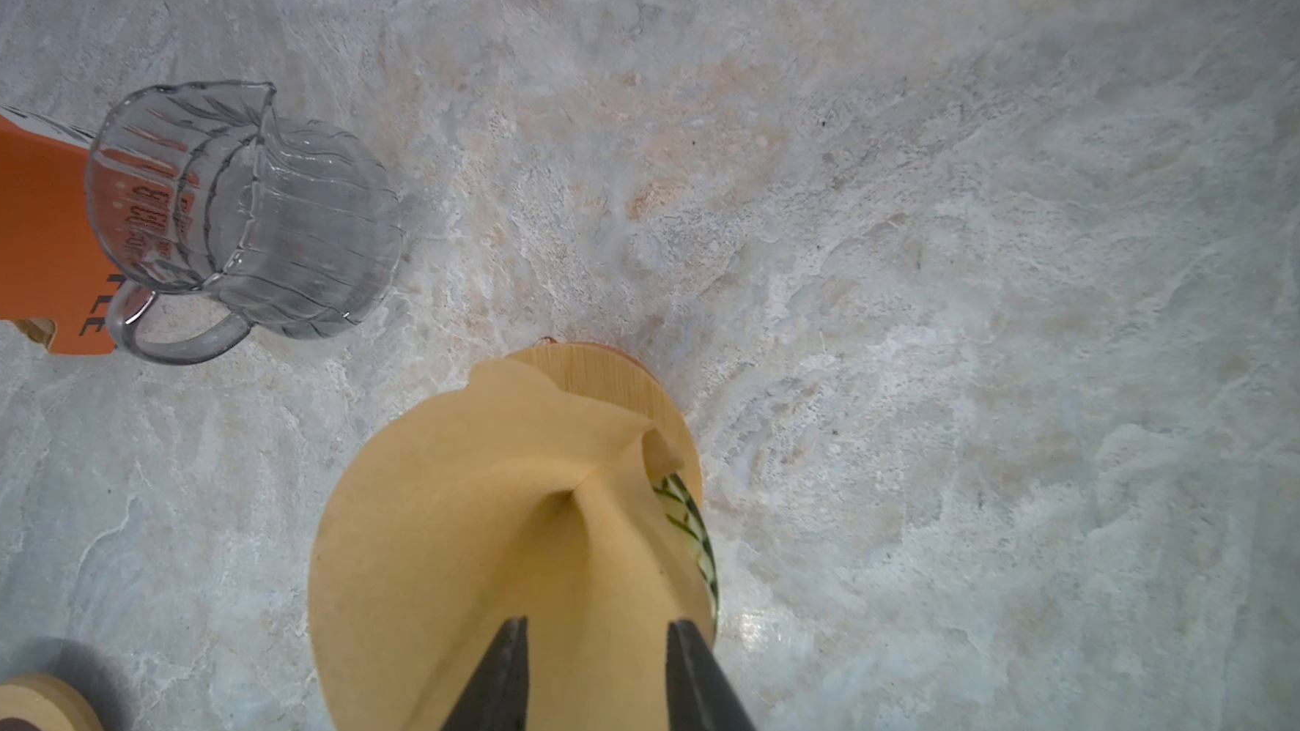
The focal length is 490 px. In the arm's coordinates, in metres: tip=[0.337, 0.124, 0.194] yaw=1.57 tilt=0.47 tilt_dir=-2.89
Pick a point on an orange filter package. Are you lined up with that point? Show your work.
Orange filter package: at (14, 232)
Spot straight below the gripper: (633, 457)
Error right in the image ~ -0.272 m
Error up in the image ~ 0.106 m
Image right, in the arm's axes = (cos(yaw), sin(yaw)) = (cos(1.57), sin(1.57)) = (0.001, 1.000)
Image up, in the arm's axes = (-sin(yaw), cos(yaw)) = (-1.000, 0.001)
Move = error right * image right + error up * image up = -0.272 * (0.001, 1.000) + 0.106 * (-1.000, 0.001) = (-0.106, -0.272) m
Goal = tip + move = (0.337, 0.124) + (-0.106, -0.272) = (0.231, -0.148) m
Length of the move = sqrt((-0.106)**2 + (-0.272)**2) = 0.292 m
Lined up (within 0.02 m)? 0.292 >= 0.02, so no
